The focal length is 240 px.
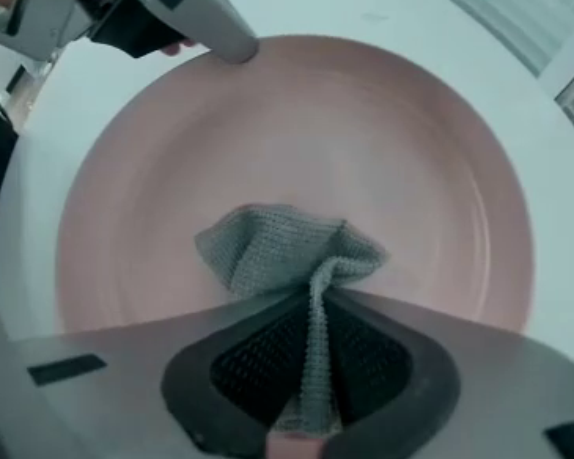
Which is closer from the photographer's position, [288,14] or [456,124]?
[456,124]

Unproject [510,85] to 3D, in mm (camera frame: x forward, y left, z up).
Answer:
(135, -209, 122)

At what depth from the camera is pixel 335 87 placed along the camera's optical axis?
0.468 ft

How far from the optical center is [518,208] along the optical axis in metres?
0.096

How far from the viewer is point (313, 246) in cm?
12.2

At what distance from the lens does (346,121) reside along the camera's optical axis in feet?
0.476

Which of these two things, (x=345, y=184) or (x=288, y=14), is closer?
(x=345, y=184)

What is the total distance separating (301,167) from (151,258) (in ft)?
0.355

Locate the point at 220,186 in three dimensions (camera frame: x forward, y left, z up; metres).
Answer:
(0.150, 0.043, 0.026)

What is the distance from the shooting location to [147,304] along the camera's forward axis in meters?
0.136

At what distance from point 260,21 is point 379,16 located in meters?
0.138

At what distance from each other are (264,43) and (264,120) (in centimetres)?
5.6

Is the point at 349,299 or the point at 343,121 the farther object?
the point at 343,121

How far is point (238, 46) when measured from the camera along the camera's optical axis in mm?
124

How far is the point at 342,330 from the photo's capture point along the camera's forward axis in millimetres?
98

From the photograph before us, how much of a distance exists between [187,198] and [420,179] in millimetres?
147

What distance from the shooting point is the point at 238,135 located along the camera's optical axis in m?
0.154

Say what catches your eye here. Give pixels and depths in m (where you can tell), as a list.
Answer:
- pink plate (293, 137): 0.150 m
- grey knitted cloth (279, 244)
